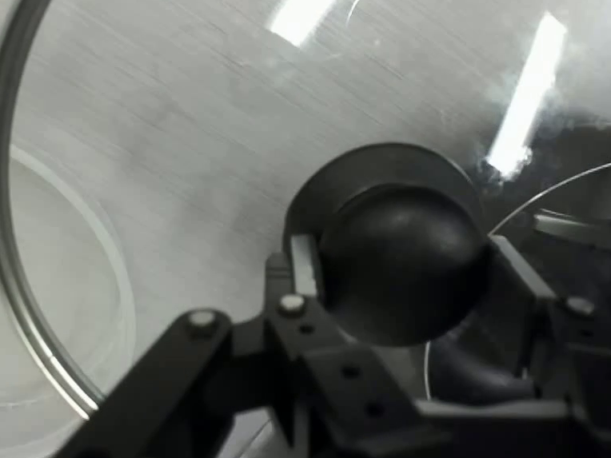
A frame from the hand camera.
Input: What's the camera's distance to the spot at (x=440, y=1)?
Output: approx. 364 mm
Input: Do you have the domed black knob in sight? Return a boolean.
Output: true
